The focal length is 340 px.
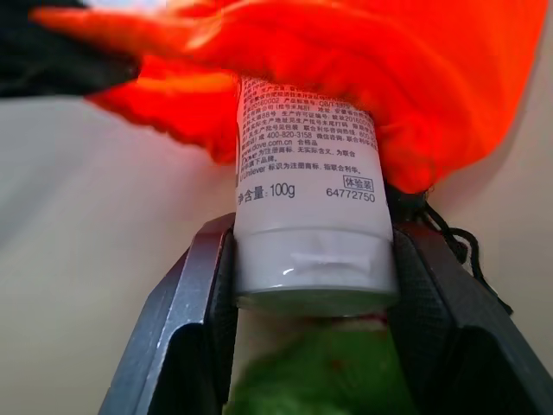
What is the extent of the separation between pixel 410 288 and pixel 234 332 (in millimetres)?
40

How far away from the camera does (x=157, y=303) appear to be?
6.2 cm

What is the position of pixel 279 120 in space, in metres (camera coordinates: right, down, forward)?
(0.002, -0.021, 0.083)

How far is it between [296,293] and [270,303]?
0.037ft

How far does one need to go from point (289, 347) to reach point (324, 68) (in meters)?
0.07

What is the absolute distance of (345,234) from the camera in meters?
0.07

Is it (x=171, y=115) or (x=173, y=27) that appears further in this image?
(x=171, y=115)

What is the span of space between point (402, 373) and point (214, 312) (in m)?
0.05

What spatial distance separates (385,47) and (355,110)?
16 millimetres

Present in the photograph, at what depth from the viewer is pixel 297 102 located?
0.273 feet

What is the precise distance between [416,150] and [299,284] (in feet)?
0.17

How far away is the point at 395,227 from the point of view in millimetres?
82

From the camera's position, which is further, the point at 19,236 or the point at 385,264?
the point at 19,236

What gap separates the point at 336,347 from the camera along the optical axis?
3.42 inches

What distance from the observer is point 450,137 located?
0.09 meters

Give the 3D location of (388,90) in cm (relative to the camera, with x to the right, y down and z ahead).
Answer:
(2.8, -2.9, 8.4)

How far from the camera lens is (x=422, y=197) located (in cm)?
10.2

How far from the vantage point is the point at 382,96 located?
0.278 feet

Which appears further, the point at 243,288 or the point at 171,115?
the point at 171,115

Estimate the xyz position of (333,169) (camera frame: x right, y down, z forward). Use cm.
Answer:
(1.4, -0.9, 7.8)

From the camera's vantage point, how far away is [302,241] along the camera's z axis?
70mm
